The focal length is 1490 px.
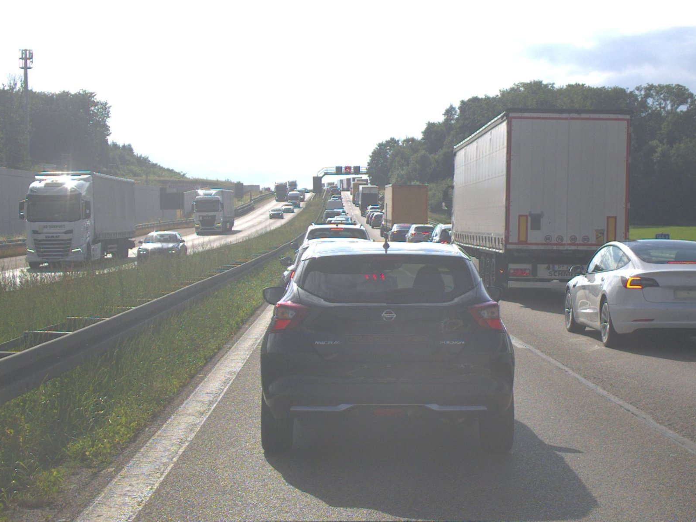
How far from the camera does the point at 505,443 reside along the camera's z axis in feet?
32.7

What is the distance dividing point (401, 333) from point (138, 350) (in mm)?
4235

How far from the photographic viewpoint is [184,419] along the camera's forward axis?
1229 cm

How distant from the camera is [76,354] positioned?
1191cm

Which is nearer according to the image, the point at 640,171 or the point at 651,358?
the point at 651,358

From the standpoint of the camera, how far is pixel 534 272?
101 ft

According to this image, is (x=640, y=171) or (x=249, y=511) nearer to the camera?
(x=249, y=511)

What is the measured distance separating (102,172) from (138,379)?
55.9 metres

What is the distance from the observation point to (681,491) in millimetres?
8949

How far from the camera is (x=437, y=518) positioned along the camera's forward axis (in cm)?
808

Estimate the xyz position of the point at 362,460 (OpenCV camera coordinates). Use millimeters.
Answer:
(95, 1343, 10086)

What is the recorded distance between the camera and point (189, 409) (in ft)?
42.5

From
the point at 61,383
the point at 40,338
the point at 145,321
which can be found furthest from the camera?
the point at 145,321

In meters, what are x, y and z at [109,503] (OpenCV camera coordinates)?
(-1.36, 1.37, 8.52)

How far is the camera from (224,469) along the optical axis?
31.6 feet

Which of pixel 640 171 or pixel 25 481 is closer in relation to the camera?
pixel 25 481

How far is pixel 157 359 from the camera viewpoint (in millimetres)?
13519

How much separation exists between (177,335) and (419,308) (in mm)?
6383

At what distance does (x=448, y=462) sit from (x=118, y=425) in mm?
2491

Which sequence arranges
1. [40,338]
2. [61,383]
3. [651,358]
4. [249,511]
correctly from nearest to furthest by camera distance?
1. [249,511]
2. [61,383]
3. [40,338]
4. [651,358]

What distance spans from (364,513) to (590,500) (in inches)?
54.6

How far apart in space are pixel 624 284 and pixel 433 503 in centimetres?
1162

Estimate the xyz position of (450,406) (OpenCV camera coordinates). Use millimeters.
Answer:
(666, 939, 9662)
